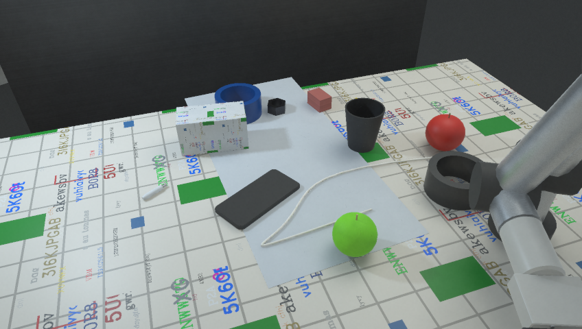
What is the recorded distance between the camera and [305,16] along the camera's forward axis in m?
1.24

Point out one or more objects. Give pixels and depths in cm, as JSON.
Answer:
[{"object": "box", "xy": [211, 128], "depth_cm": 84.2}, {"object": "nut", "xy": [276, 106], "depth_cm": 97.3}, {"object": "plug", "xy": [154, 191], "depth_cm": 77.8}]

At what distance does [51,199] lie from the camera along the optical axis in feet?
2.55

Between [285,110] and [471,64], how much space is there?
544 millimetres

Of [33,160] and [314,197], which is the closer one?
[314,197]

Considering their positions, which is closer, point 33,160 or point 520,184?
point 520,184

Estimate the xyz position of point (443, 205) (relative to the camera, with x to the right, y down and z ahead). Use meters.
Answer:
(0.257, 0.069, 0.752)

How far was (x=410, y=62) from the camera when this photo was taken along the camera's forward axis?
1448 millimetres

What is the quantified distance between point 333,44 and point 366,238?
0.83 metres

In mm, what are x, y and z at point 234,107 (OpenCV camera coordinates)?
(-111, -111, 869)

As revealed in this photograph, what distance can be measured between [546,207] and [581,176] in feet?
0.24

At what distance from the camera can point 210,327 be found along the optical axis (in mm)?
581

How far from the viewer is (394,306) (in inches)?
23.74

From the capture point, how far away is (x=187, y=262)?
0.67 m

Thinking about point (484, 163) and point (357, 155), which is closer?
point (484, 163)

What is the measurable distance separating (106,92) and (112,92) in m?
0.01

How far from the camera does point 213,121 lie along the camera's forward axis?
83.3cm

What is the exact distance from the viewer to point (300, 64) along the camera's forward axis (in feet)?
4.34
